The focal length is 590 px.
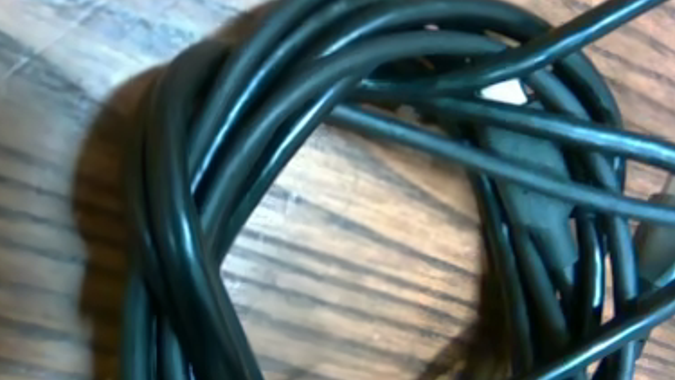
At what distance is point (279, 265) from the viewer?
10.7 centimetres

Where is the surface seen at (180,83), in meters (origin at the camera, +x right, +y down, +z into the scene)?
(-0.024, -0.016, 0.089)

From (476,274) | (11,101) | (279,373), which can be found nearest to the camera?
(11,101)

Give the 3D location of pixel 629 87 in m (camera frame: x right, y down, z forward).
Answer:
(0.070, -0.025, 0.156)

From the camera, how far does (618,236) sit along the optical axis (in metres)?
0.124

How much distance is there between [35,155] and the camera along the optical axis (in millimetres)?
86

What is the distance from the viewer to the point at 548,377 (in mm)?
114

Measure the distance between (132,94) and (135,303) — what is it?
0.113 ft

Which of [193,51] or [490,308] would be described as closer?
[193,51]

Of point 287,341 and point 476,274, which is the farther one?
point 476,274

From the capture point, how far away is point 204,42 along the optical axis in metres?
0.098

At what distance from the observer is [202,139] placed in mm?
88

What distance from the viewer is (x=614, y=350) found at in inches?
4.66

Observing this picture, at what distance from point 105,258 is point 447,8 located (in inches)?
2.94

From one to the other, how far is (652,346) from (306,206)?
10.8 centimetres

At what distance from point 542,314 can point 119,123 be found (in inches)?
3.56

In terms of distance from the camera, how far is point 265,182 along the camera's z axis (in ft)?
0.314
